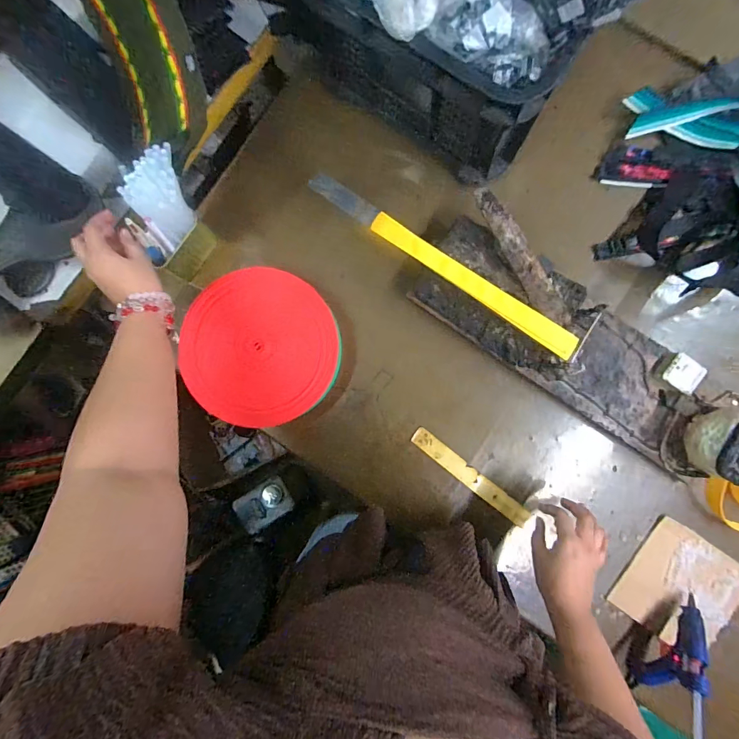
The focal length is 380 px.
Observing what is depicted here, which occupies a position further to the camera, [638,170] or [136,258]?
[638,170]

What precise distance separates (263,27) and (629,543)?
97.4cm

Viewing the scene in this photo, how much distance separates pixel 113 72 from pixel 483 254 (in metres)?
0.622

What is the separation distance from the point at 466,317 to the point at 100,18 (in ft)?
2.199

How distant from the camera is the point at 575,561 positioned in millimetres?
452

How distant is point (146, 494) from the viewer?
303 millimetres

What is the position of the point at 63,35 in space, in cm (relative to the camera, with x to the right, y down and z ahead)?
(-44.1, -48.2, 54.9)

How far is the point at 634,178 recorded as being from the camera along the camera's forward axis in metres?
0.595

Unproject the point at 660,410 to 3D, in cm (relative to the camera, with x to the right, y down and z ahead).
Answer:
(43.2, 6.1, 56.5)

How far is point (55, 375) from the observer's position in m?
0.677

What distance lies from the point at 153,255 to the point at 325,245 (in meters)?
0.266

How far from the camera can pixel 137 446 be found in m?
0.330

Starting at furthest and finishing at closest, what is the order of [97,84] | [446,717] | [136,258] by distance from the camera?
[97,84]
[136,258]
[446,717]

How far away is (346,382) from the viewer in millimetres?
624

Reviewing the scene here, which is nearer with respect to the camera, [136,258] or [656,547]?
[136,258]

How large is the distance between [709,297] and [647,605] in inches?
18.83

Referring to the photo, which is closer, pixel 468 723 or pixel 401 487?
pixel 468 723

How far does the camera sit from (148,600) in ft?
0.822

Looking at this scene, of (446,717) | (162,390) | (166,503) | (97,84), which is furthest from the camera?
(97,84)

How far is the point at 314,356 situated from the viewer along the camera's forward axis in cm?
57.3

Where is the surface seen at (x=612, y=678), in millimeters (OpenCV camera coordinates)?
(247, 314, 387)

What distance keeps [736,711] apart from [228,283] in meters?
1.153

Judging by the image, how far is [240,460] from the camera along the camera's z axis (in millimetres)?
1383
